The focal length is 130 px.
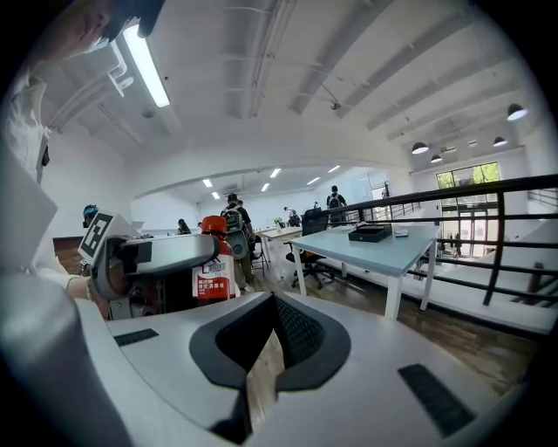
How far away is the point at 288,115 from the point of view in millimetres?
2668

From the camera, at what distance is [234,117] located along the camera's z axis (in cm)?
230.5

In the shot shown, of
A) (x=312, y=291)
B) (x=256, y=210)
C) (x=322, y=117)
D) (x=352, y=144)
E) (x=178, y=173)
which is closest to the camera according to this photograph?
(x=312, y=291)

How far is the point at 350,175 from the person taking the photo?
5.17m

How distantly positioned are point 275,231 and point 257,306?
111.61 inches

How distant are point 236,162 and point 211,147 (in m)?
0.61

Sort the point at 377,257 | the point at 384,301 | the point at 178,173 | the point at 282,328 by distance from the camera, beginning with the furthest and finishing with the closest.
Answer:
the point at 178,173
the point at 384,301
the point at 377,257
the point at 282,328

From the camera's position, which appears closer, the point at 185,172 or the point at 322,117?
the point at 185,172

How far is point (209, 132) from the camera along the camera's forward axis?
7.158 feet

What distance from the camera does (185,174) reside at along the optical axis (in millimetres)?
2119

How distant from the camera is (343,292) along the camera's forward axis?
139.1 cm

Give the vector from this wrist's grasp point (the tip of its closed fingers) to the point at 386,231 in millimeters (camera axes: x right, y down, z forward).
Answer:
(790, -12, 663)

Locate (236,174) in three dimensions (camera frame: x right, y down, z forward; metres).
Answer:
(-0.813, -1.074, 2.566)

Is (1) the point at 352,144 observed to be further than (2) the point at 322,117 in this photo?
Yes

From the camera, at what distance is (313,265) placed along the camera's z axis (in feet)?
6.72

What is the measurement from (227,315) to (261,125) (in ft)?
10.99

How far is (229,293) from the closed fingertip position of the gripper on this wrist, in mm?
40

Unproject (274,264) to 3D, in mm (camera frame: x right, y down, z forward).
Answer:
(-40, 894, 3010)

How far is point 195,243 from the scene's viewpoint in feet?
0.33

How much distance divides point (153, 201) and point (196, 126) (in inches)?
97.51

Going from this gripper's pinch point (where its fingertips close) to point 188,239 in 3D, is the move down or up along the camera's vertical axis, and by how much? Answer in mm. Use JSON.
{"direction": "up", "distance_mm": 42}

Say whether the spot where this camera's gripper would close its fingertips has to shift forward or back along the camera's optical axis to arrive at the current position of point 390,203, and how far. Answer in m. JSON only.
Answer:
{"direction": "forward", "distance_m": 0.953}

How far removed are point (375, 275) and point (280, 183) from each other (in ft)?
15.88

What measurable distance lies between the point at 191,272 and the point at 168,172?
9.692 ft

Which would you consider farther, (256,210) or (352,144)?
(256,210)

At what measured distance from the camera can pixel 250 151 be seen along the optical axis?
8.097ft

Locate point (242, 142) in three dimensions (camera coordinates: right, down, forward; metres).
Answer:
(-0.681, -1.716, 2.407)
